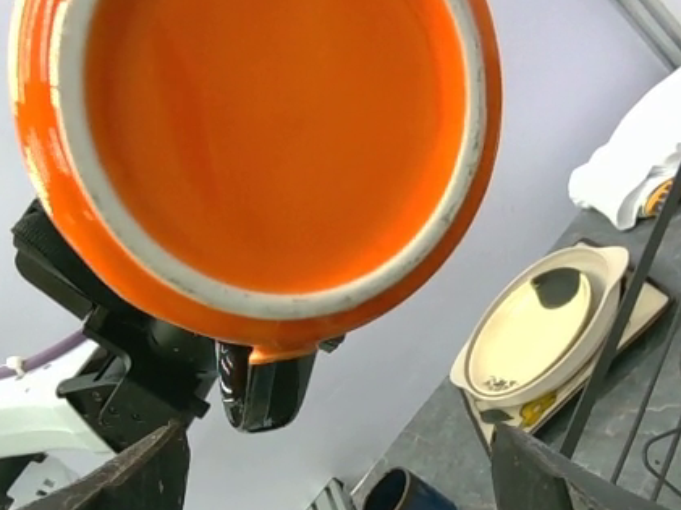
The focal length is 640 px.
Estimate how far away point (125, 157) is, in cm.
9.8
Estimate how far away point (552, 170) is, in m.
0.829
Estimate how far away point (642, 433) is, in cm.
47.6
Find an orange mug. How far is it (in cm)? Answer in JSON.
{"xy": [259, 143], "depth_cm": 10.6}
